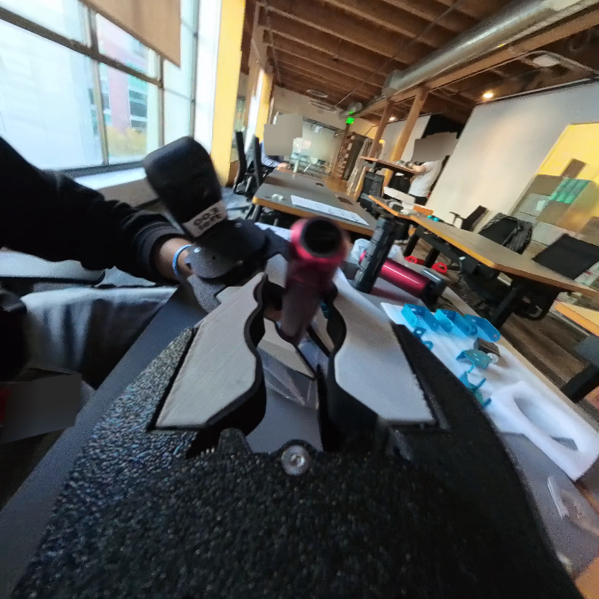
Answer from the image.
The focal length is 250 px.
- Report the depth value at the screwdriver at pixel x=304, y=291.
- 10 cm
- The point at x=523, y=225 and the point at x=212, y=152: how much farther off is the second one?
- 123 cm
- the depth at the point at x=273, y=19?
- 495 cm
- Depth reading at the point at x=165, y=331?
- 35 cm
